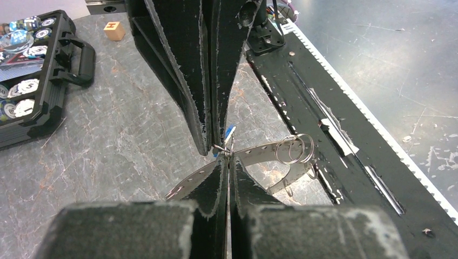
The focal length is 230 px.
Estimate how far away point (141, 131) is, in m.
0.408
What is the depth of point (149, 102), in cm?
44.1
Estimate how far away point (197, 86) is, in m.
0.101
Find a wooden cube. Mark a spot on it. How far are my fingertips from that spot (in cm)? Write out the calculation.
Where the fingertips would meet: pixel (229, 159), depth ≈ 14.9 cm
Wooden cube: pixel (113, 29), depth ≈ 52.9 cm
Forward = object depth - fingertip depth = 52.9 - 14.9 = 38.0 cm
Right of the fingertips ≈ -27.0 cm
Down from the fingertips ≈ -24.8 cm
Total distance = √(forward² + right² + down²) = √(38.0² + (-27.0)² + (-24.8)²) = 52.8 cm
